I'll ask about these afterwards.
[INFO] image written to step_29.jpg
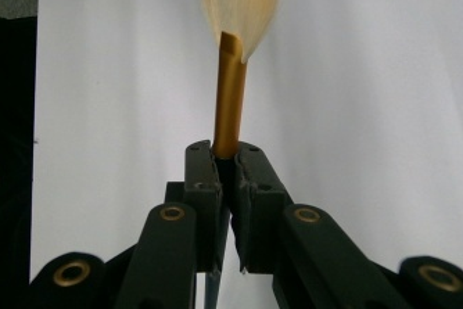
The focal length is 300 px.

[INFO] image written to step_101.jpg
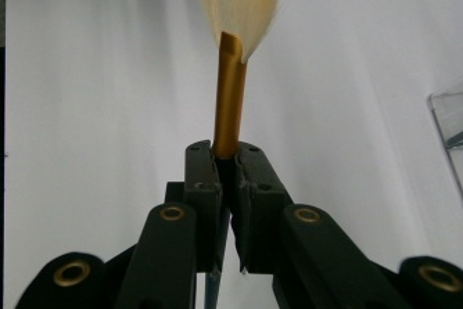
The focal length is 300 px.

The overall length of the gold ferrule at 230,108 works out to 1.6 inches.
